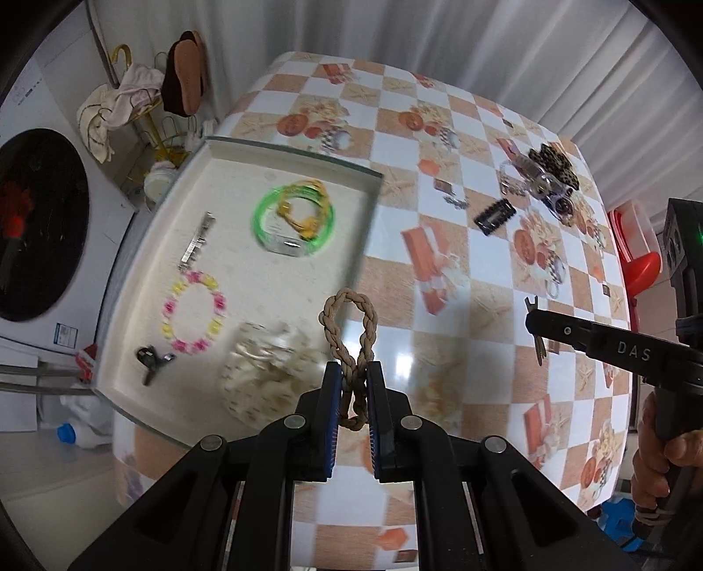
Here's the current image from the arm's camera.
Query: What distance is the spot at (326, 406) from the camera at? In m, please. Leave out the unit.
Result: 0.090
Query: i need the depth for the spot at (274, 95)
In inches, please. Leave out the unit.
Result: 12.6
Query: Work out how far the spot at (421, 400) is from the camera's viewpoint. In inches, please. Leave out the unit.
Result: 9.4
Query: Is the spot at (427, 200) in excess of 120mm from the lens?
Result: Yes.
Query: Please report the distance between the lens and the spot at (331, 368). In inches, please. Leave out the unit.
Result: 4.6
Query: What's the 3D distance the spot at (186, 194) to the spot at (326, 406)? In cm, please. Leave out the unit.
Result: 28.7
